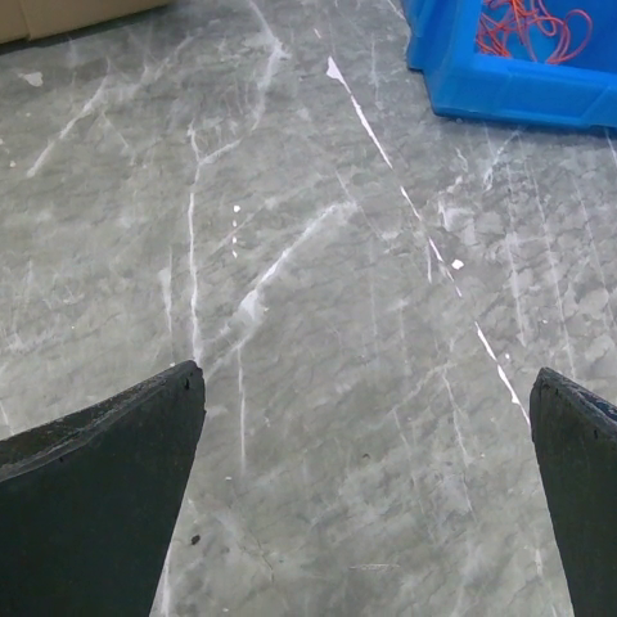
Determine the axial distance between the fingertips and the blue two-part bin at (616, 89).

261 millimeters

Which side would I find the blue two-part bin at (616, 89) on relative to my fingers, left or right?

right

